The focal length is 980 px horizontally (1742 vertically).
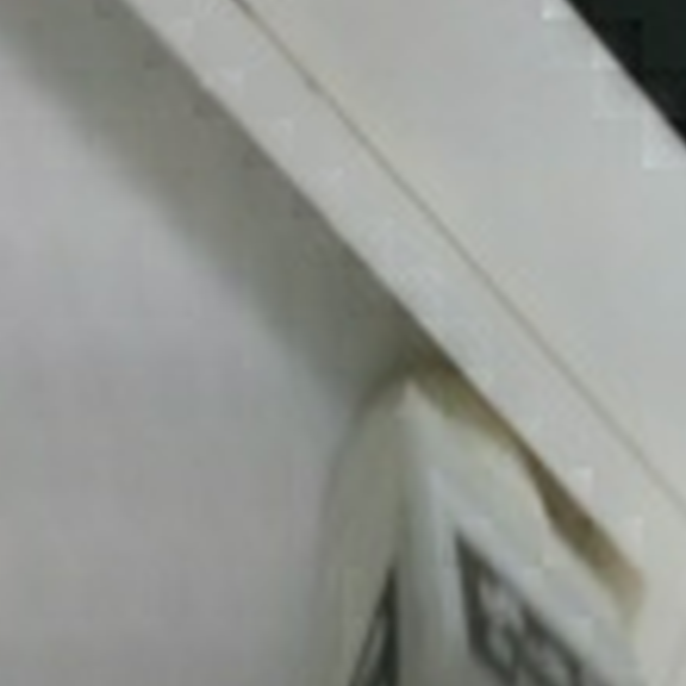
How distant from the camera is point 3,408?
152mm

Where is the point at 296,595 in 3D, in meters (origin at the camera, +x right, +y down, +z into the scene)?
(-0.007, 0.022, 0.154)

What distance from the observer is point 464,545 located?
0.096 meters

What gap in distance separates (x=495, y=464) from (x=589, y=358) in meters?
0.015

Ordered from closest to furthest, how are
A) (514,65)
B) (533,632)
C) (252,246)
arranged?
(533,632) < (514,65) < (252,246)

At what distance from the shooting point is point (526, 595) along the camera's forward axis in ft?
0.324

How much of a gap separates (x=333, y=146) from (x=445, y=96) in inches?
0.55

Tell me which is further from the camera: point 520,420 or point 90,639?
point 90,639

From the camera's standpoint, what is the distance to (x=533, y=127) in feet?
0.390

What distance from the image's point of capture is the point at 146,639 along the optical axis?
0.511 ft

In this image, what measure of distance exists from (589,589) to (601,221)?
27mm

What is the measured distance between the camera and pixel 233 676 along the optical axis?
0.512 ft

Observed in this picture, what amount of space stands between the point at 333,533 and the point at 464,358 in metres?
0.030

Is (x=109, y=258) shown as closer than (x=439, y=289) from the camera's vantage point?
No

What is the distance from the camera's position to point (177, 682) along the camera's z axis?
0.156 meters

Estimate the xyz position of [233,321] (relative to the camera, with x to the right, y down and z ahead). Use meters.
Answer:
(-0.016, -0.002, 0.150)

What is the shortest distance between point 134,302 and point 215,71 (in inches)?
1.47

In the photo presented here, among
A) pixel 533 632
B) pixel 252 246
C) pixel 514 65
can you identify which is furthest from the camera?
pixel 252 246

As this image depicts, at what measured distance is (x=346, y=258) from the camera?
0.149 metres

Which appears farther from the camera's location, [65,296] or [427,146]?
[65,296]

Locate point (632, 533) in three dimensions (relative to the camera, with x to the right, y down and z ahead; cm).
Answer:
(3.7, 1.4, 12.4)

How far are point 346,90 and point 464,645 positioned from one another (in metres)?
0.051

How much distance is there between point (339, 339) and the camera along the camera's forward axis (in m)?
0.150
